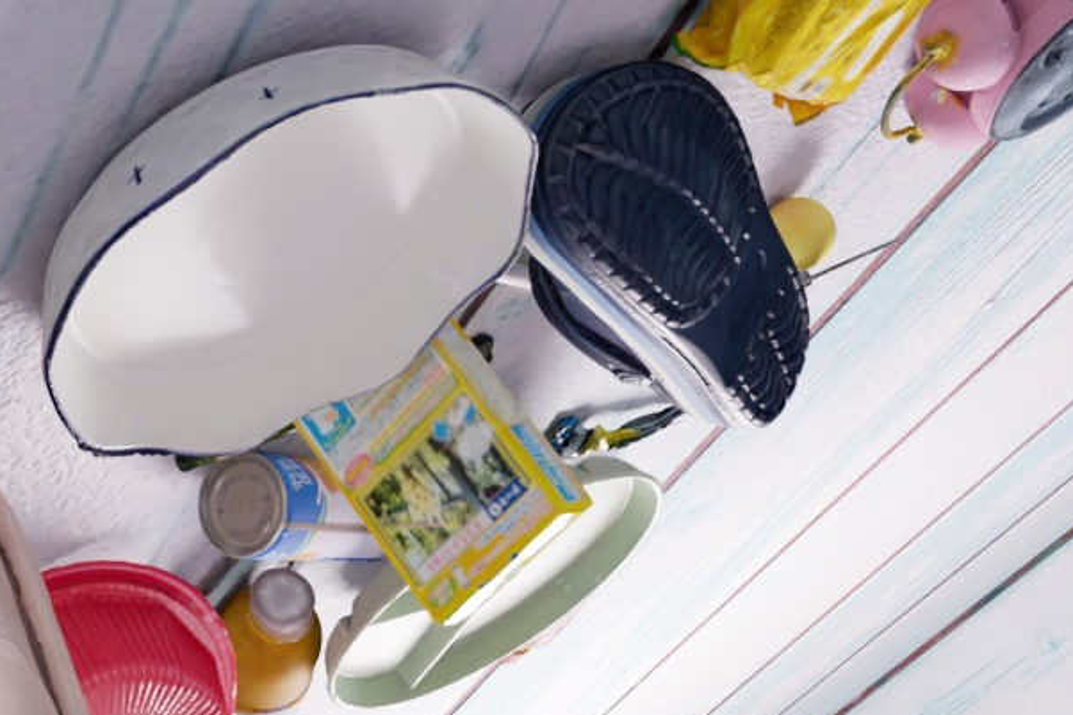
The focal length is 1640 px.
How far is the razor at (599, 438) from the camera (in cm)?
105.3
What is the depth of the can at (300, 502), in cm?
84.4
